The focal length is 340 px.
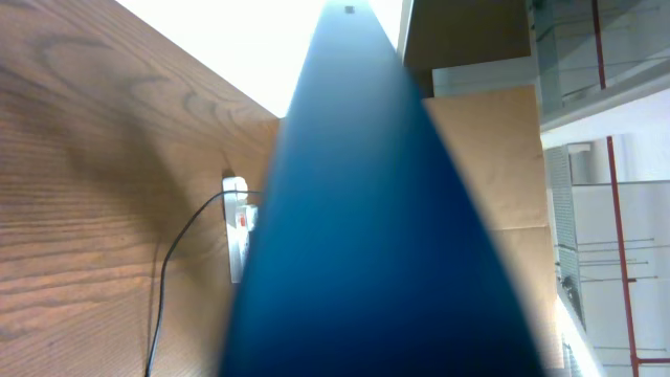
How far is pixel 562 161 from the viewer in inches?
116.38

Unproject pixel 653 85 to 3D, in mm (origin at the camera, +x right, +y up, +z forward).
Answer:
(1822, 597, 1943)

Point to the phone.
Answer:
[377,230]

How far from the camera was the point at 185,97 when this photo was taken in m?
0.554

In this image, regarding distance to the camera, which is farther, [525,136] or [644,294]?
[644,294]

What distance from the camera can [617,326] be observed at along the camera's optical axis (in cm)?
265.6

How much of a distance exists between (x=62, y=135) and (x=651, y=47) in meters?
3.740

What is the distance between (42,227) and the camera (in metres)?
0.297

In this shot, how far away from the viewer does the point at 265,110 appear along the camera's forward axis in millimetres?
968

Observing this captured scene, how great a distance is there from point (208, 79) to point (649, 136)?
10.954 ft

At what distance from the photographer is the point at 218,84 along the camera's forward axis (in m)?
0.680

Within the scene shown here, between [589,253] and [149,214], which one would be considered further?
[589,253]

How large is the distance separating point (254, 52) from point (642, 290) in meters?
3.403

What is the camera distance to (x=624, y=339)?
8.674ft

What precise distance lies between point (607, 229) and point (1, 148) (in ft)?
11.303

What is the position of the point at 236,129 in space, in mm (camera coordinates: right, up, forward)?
(-224, 131, 748)

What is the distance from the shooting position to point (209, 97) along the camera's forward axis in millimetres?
638

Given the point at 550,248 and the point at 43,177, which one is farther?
the point at 550,248
